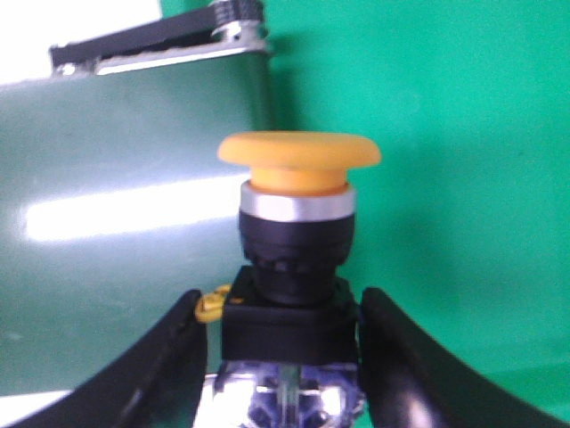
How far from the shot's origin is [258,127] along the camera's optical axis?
205 mm

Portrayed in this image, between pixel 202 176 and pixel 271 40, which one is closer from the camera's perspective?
pixel 202 176

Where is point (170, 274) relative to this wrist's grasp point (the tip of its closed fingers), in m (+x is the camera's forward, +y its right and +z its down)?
(0.092, -0.056, 0.001)

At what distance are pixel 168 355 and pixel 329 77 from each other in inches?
8.77

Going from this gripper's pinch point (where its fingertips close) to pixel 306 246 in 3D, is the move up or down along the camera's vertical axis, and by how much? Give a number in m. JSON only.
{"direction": "up", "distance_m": 0.023}

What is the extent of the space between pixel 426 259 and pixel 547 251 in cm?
7.3

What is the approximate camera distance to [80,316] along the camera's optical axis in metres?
0.21

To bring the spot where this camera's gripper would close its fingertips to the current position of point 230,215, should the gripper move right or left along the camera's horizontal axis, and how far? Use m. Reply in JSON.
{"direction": "left", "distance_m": 0.027}

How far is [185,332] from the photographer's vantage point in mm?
92

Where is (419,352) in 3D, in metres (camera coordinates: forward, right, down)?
(0.078, 0.024, 0.026)

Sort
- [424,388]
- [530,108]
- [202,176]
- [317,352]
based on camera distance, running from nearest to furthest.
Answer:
[424,388], [317,352], [202,176], [530,108]

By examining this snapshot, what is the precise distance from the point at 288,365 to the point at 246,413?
0.01 metres

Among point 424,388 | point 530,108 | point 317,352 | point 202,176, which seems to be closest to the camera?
point 424,388

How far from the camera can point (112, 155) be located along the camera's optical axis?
20.7cm

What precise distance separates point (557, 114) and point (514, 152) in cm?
3.4

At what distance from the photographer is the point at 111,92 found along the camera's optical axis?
206mm

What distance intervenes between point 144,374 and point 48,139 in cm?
17.0

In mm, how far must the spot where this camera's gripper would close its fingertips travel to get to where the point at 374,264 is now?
165

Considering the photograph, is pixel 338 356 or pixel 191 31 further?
pixel 191 31

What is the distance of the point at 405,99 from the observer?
270mm

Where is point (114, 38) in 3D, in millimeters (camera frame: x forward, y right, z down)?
(218, -83, -81)

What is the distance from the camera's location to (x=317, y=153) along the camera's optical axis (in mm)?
91

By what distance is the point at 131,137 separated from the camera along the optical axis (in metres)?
0.21

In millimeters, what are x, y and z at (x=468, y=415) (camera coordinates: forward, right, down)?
(62, 26, 30)

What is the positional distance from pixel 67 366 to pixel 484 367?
0.778ft

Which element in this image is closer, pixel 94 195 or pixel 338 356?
pixel 338 356

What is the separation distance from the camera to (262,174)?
0.10 metres
